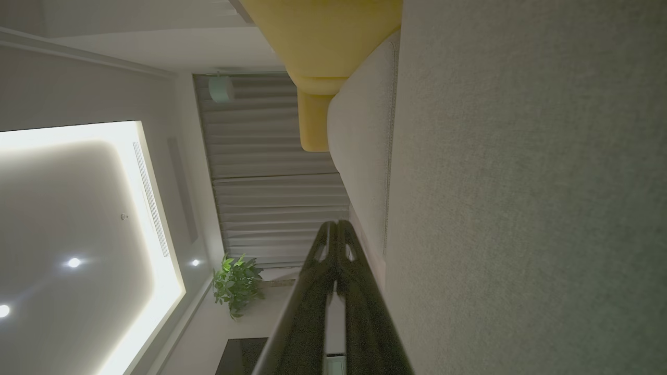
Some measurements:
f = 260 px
**Question:** Guess how far the point at (111, 330) is from the lens. Give it in m. Tell me briefly.
**Answer:** Roughly 2.09 m.

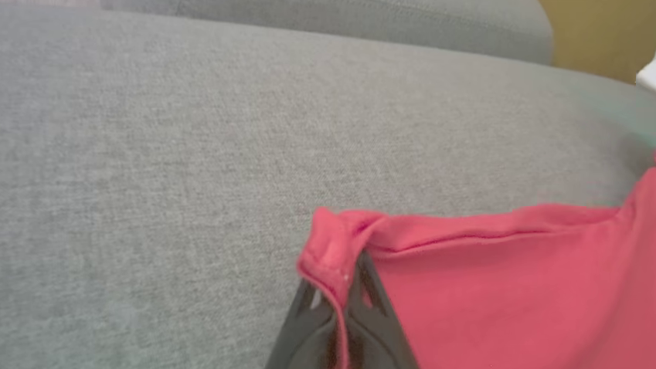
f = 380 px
**Question:** Guess how far the point at (173, 1) is from the lens. Give it in m. Tell me briefly.
**Answer:** Roughly 0.35 m.

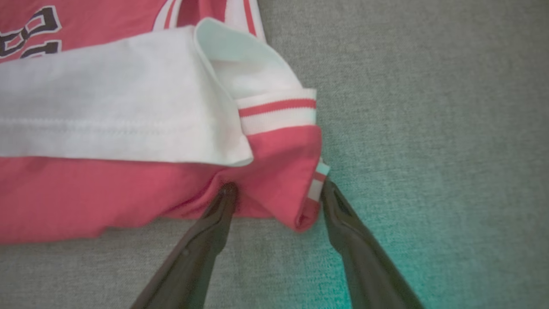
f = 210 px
**Question:** Guess how far the point at (287, 123) is from the lens. Give it in m. Tell me briefly.
**Answer:** Roughly 0.09 m.

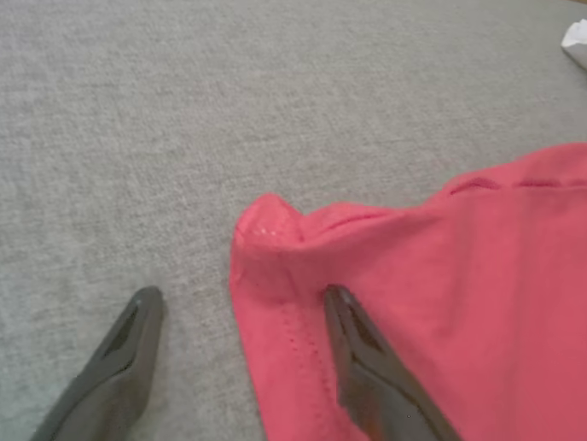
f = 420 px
**Question:** Guess how far the point at (431, 277) is from the lens. Give it in m. Tell me briefly.
**Answer:** Roughly 0.12 m.

